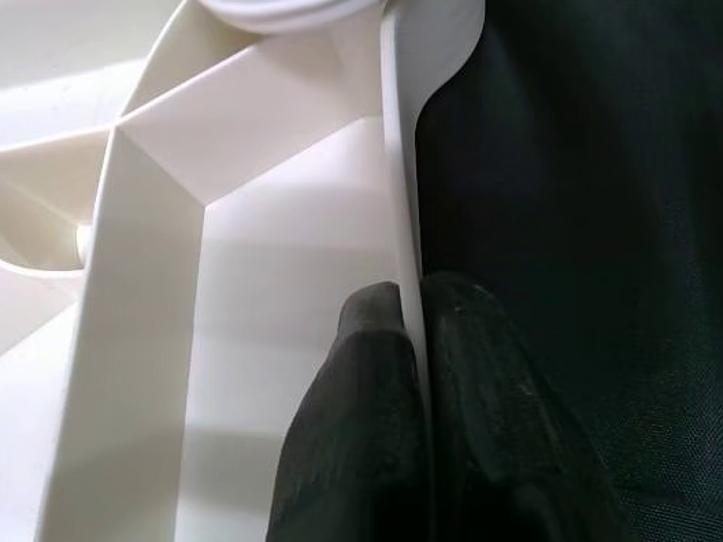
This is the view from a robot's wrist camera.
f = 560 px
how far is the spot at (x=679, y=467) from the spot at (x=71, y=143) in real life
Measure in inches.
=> Approx. 5.8 in
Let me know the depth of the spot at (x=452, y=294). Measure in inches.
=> Approx. 3.0 in
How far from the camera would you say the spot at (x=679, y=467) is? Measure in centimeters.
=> Approx. 9.6 cm
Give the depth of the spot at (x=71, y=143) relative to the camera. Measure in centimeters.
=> Approx. 13.4 cm
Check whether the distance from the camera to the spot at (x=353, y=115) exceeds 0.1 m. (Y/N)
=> Y
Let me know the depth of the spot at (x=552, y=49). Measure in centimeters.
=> Approx. 13.2 cm
